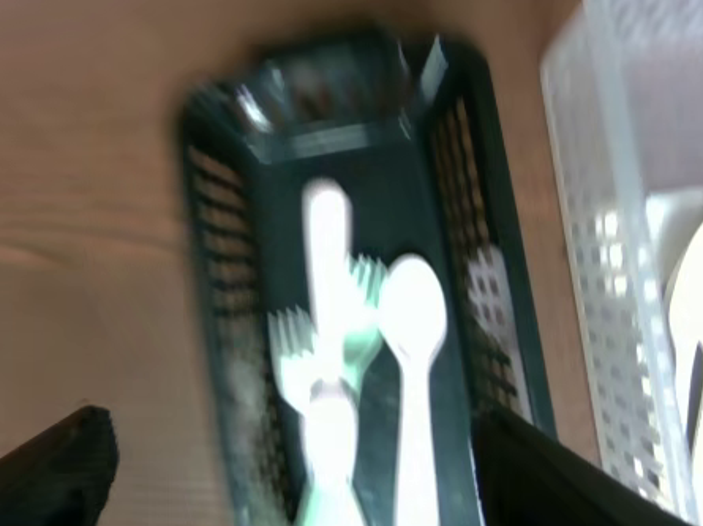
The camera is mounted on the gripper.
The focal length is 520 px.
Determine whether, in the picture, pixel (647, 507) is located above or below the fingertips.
below
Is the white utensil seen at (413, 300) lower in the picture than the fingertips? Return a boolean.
false
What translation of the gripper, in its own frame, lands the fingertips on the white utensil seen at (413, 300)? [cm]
right by 6.6 cm; down by 7.0 cm; forward by 16.2 cm
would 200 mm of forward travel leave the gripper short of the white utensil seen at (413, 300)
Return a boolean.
false
